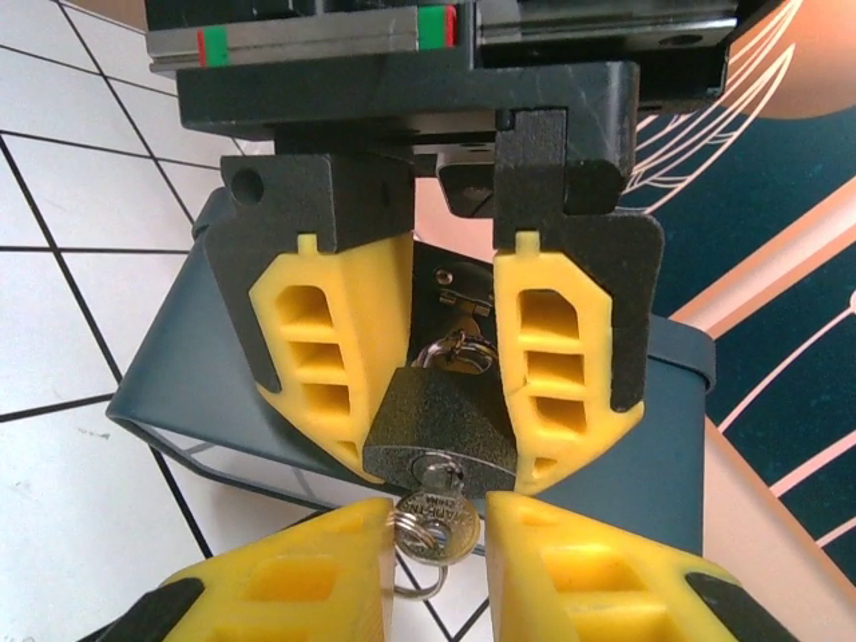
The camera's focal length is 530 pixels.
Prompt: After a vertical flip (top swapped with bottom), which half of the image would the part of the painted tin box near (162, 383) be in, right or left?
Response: left

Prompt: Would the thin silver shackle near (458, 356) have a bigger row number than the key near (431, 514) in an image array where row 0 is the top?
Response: no

